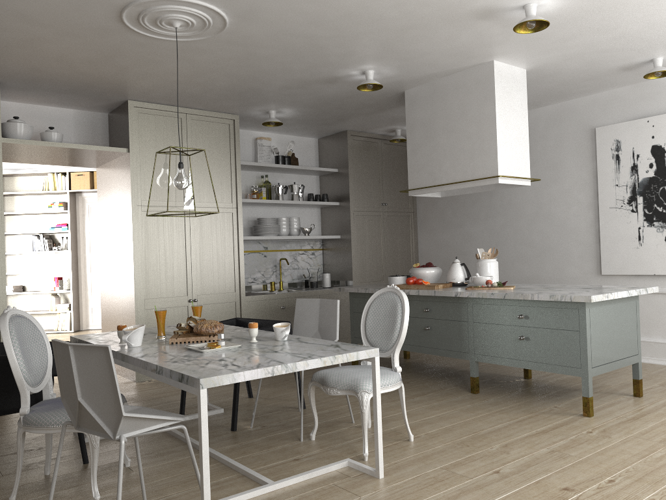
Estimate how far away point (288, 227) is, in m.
6.25
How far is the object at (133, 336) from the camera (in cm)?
290.0
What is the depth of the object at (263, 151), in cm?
617.5
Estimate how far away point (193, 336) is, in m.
3.13
